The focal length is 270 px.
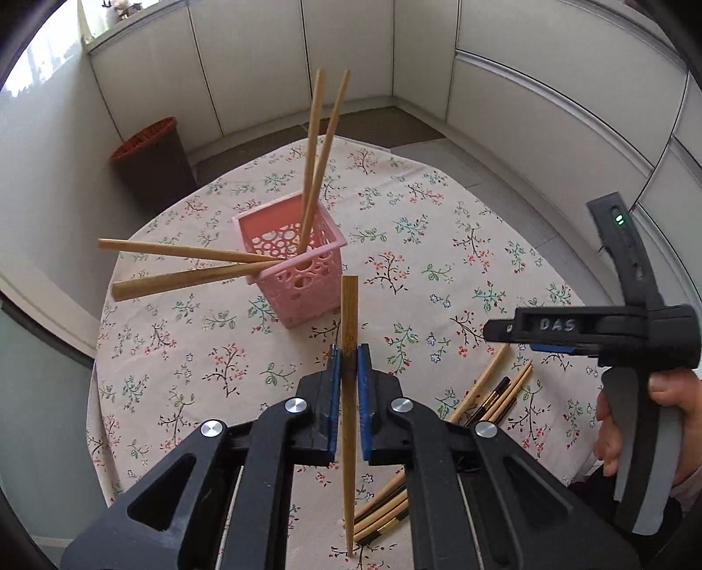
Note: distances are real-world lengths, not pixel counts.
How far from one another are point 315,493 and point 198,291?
0.263 meters

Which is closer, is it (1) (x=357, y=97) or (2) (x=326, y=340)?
(2) (x=326, y=340)

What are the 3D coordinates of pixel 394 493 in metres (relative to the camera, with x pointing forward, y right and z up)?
(0.181, 0.038, -0.178)

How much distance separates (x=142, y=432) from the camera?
20.2cm

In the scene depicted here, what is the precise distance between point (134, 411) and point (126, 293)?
248 millimetres

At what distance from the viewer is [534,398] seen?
0.214 metres

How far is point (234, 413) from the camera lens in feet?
0.735

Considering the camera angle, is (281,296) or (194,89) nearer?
(281,296)

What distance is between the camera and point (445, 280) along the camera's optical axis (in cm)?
29.3

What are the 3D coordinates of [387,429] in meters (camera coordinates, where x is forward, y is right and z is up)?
(0.073, 0.011, -0.043)

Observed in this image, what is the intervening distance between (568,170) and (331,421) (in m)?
0.834

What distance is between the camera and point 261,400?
0.758ft

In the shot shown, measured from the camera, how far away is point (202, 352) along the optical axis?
25.8 centimetres

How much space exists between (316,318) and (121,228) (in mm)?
806

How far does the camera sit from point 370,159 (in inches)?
16.15

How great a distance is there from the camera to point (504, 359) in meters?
0.240

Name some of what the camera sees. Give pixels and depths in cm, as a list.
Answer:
- floral cloth (220, 351): 25.8 cm
- pink holder (302, 271): 20.8 cm

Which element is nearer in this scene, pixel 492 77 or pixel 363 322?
pixel 363 322
